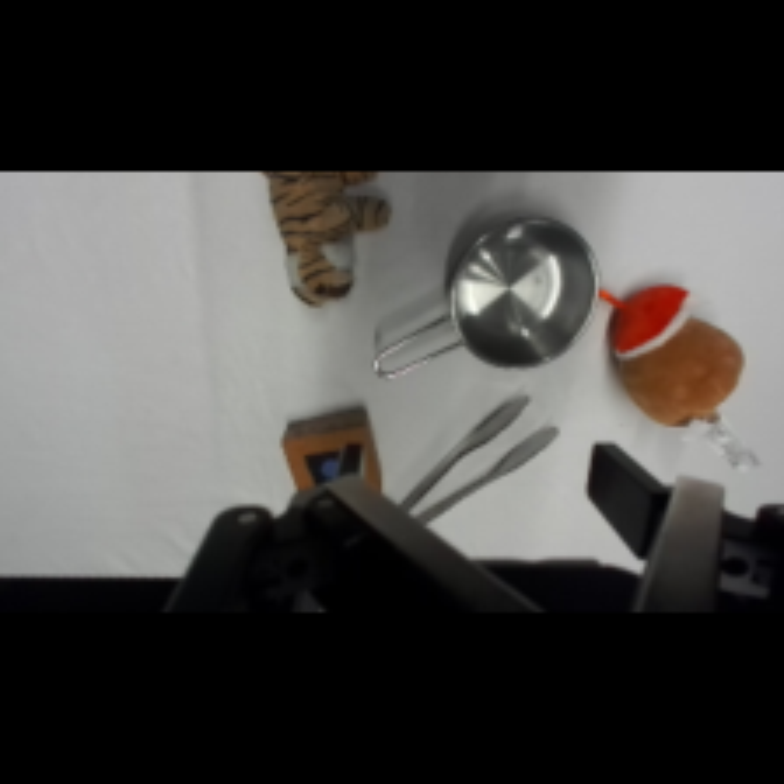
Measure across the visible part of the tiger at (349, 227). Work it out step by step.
Real size ≈ 9.0 cm
Opposite edges: (286, 240), (385, 221)
Apparent size = √((385 − 286)² + (240 − 221)²) = 101 px
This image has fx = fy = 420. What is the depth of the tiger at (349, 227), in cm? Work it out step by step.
Distance from the camera = focal length × real size / apparent size = 420 × 9.0 / 101 = 37.4 cm
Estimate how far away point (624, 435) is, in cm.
50.1
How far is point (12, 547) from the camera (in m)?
0.515
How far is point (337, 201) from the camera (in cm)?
33.5
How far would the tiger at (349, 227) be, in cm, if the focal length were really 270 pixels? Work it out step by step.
Distance from the camera = focal length × real size / apparent size = 270 × 9.0 / 101 = 24.1 cm
